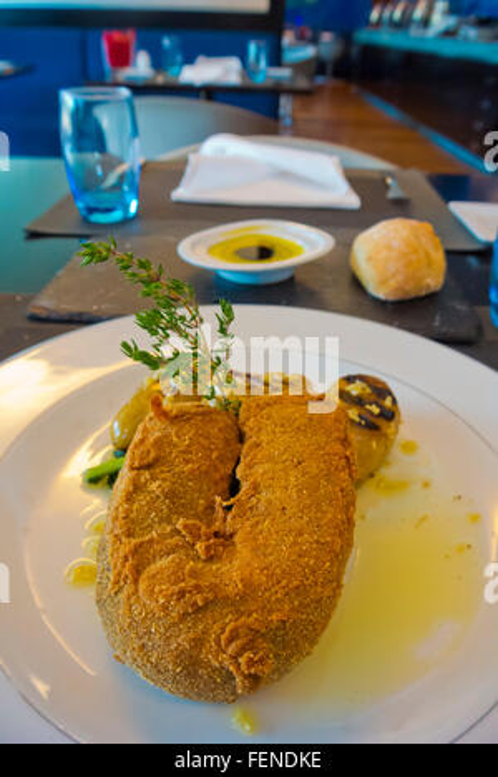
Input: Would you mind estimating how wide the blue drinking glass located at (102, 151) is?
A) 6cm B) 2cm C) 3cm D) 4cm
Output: A
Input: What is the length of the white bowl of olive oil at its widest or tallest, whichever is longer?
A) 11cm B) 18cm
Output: A
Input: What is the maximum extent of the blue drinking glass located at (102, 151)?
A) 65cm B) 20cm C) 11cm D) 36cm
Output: C
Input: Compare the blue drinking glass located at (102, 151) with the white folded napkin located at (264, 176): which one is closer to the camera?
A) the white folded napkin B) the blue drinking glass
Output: B
